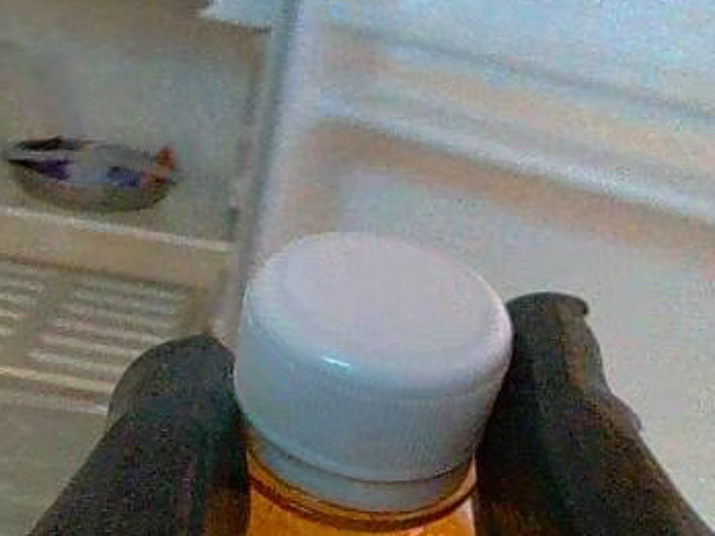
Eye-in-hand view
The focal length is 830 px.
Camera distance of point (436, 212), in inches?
18.1 inches
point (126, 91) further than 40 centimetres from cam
yes
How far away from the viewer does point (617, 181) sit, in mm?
395 millimetres
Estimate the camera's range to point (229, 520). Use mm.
77 millimetres
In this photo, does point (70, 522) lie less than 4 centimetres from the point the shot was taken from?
no
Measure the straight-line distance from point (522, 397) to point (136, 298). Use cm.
85.3 centimetres
